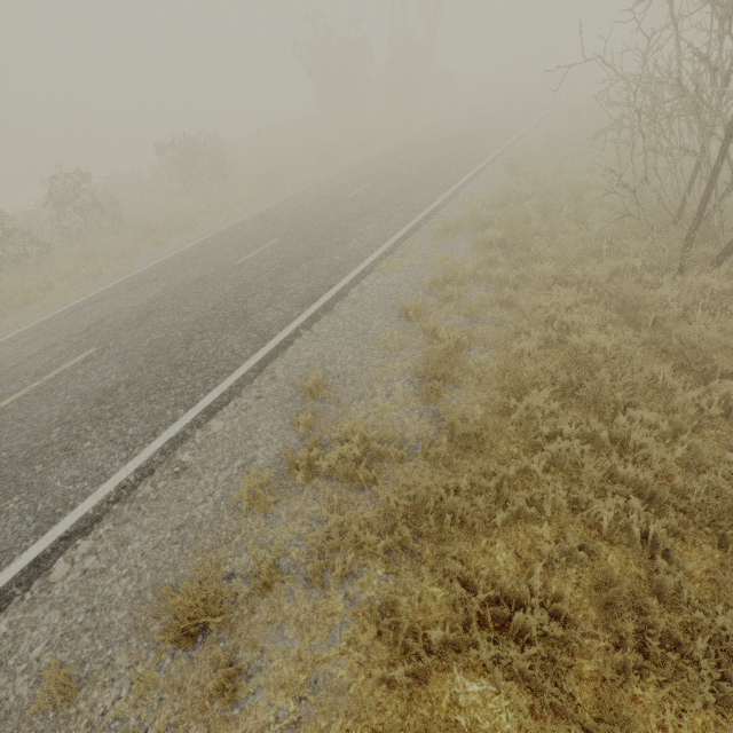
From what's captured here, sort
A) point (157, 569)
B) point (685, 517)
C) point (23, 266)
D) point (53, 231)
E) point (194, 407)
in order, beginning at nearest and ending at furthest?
point (685, 517) < point (157, 569) < point (194, 407) < point (23, 266) < point (53, 231)

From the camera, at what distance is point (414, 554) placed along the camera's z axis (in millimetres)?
3797

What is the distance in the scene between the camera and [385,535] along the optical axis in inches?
155

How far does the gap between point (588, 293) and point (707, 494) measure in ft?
13.6

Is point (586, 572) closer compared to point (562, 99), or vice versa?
point (586, 572)

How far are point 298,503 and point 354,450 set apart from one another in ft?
3.21

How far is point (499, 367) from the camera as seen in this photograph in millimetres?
5758

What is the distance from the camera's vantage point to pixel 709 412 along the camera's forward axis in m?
4.23

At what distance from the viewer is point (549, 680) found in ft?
8.85

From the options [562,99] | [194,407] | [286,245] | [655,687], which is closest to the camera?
[655,687]

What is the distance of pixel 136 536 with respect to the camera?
4352 millimetres

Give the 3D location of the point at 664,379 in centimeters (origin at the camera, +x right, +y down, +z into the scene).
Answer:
(393, 17, 482)

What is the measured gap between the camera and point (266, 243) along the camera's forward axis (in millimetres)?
11070

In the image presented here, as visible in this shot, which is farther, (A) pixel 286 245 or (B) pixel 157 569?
(A) pixel 286 245

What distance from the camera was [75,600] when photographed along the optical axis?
3.88 m

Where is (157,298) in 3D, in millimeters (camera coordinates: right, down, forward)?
(-5222, -1702, 9156)

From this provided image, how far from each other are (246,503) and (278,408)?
190 cm

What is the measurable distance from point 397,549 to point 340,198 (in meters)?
12.9

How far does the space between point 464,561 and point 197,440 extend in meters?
3.99

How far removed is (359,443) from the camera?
464cm

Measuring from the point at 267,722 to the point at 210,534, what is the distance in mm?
1881

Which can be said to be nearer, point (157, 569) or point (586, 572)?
point (586, 572)
